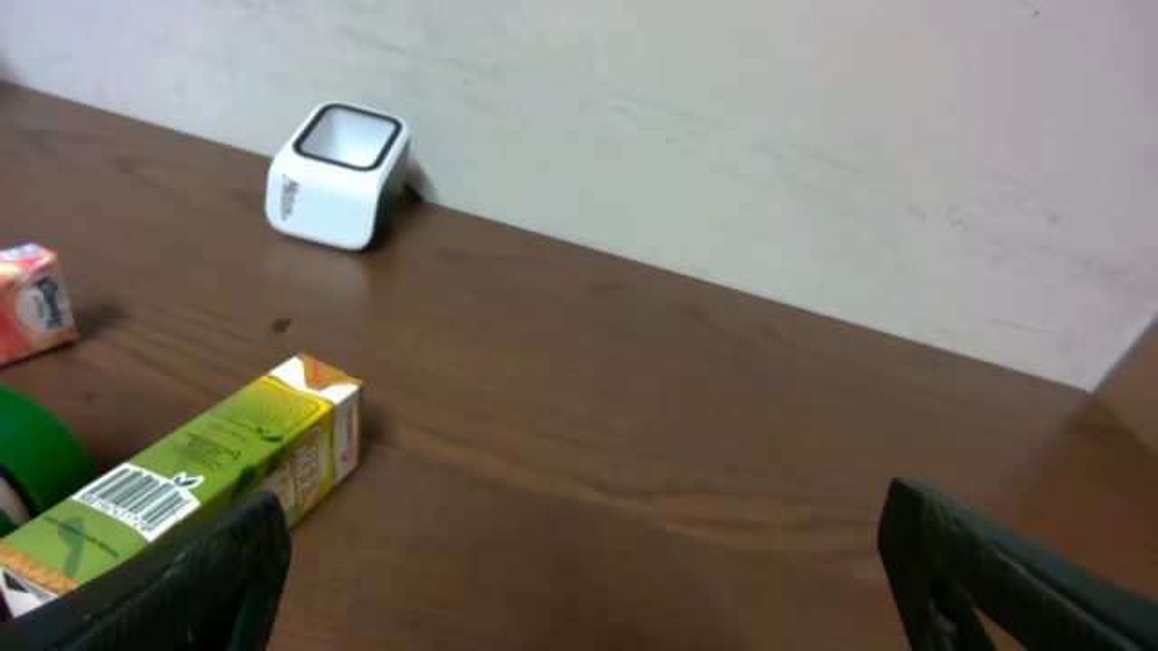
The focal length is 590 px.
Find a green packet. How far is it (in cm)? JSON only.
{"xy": [275, 442], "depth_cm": 23.1}
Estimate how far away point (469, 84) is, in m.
0.560
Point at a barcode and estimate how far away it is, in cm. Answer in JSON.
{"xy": [134, 496], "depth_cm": 19.6}
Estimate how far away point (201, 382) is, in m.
0.324
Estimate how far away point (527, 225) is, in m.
0.622
